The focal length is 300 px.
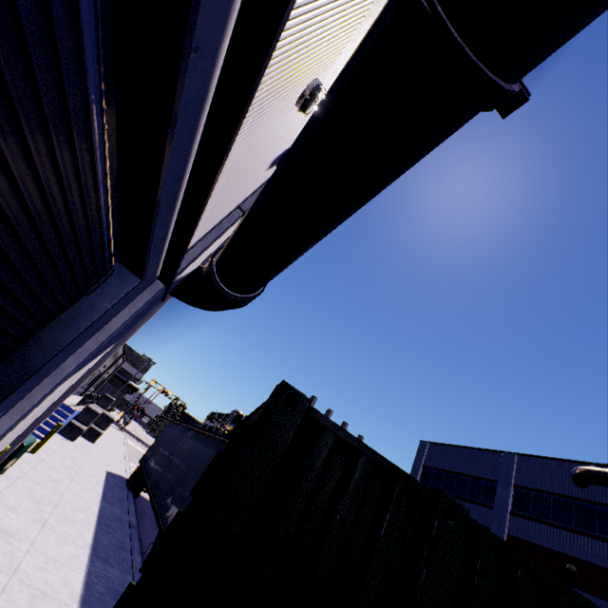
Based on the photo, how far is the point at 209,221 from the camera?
5664 millimetres

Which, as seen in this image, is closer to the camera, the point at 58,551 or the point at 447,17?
the point at 447,17

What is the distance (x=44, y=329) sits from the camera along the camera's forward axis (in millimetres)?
3904

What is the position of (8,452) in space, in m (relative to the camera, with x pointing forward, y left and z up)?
(7.15, 6.96, -3.50)

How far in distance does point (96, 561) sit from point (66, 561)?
3.23ft

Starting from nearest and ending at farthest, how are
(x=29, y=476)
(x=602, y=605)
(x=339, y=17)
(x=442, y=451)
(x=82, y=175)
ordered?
(x=82, y=175) < (x=339, y=17) < (x=29, y=476) < (x=602, y=605) < (x=442, y=451)

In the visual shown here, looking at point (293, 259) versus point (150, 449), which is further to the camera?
point (150, 449)

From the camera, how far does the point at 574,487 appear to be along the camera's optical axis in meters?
19.4

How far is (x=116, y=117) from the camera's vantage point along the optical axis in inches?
88.4

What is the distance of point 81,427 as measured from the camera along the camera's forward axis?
17438 mm

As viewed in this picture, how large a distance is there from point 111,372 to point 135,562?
33312 mm

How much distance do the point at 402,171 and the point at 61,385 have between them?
221 inches

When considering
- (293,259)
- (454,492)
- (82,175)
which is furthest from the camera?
(454,492)

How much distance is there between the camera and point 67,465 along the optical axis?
1249 cm

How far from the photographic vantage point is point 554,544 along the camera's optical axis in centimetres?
1825

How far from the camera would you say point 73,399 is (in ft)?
69.8

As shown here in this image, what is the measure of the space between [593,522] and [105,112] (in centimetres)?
2790

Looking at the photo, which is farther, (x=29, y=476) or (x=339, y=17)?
(x=29, y=476)

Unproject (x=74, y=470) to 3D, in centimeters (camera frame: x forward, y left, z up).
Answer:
(1248, 942, -685)

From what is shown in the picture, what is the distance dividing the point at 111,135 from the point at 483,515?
1166 inches

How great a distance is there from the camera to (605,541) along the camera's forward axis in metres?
16.8

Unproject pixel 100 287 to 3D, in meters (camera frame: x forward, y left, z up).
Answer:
(4.34, 2.91, 0.24)

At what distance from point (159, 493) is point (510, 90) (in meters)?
13.6
